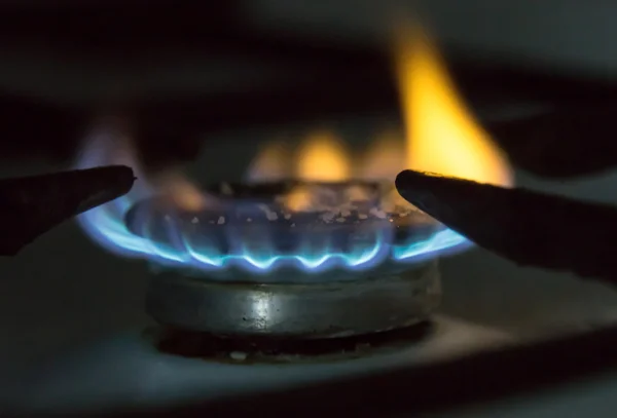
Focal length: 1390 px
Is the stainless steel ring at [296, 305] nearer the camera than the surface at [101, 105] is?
Yes.
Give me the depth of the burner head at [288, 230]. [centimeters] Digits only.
30.6
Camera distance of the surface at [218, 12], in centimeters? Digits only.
39.7
